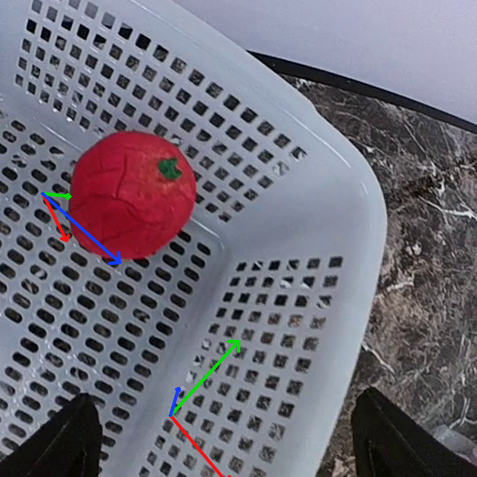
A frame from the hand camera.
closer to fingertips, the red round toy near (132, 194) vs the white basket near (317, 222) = The red round toy
